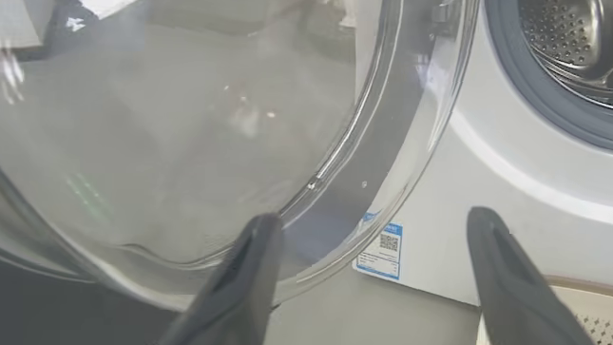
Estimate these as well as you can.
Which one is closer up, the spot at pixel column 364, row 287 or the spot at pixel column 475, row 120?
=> spot at pixel column 475, row 120
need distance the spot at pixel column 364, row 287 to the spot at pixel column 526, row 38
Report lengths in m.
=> 0.413
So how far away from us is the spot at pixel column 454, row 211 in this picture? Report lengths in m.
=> 0.542
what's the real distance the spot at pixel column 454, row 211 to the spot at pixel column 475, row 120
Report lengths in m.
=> 0.121
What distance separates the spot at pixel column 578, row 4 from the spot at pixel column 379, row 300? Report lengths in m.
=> 0.454
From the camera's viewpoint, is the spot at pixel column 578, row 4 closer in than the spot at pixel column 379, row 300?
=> Yes
